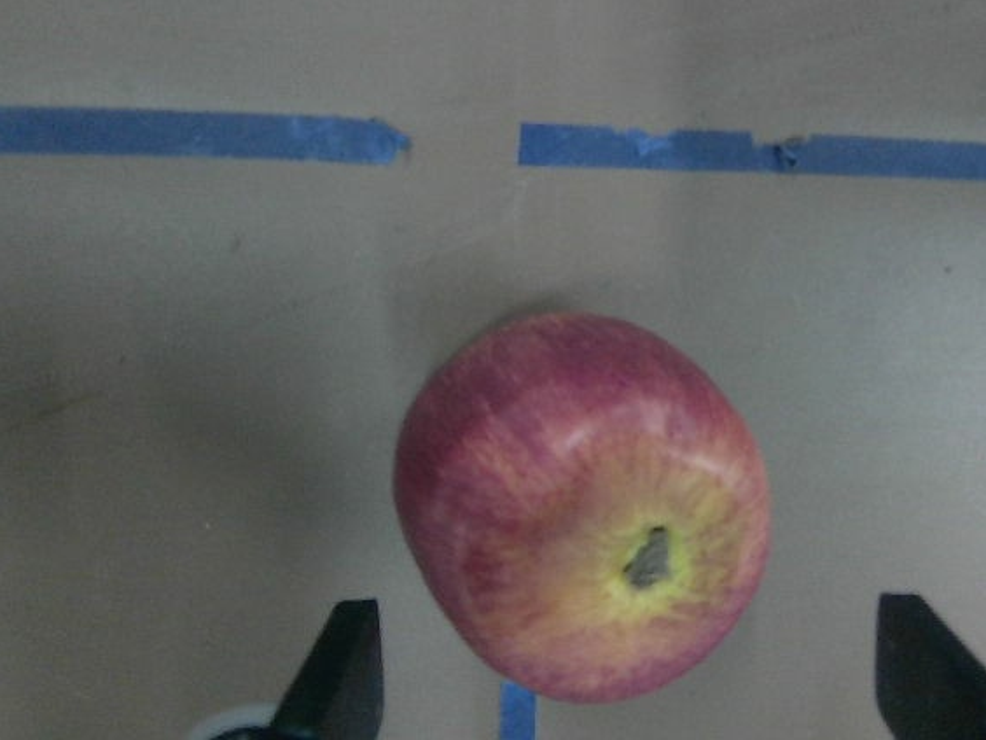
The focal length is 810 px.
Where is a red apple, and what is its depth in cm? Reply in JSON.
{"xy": [581, 490], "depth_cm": 14.6}
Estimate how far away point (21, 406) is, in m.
0.184
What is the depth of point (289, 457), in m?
0.197
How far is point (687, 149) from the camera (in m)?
0.201
